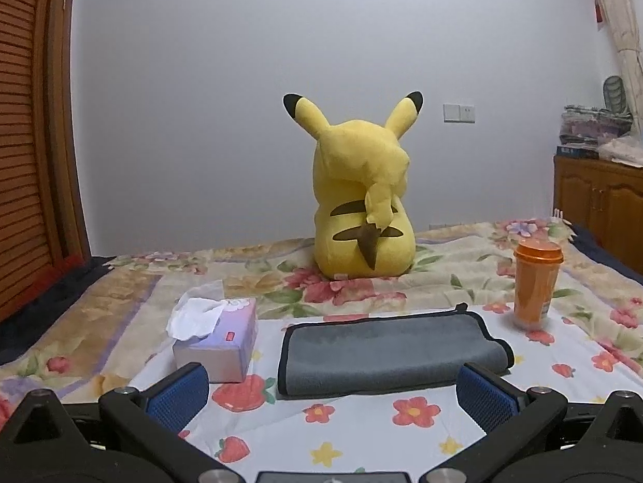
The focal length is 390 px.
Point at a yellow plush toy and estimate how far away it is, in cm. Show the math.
Pixel: (364, 234)
Edge pixels: (353, 120), (356, 276)
Span in pixels = √((356 − 353)² + (276 − 120)²) = 156 px
Real span ≈ 35.2 cm
Depth = focal length × real span / span in pixels = 390 × 35.2 / 156 = 88.0 cm
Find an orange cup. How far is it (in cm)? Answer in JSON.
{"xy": [540, 258], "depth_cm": 51.8}
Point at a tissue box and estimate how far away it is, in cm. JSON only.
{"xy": [223, 352], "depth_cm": 45.7}
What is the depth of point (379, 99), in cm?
169.2
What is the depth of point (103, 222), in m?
1.755
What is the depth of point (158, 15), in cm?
142.7
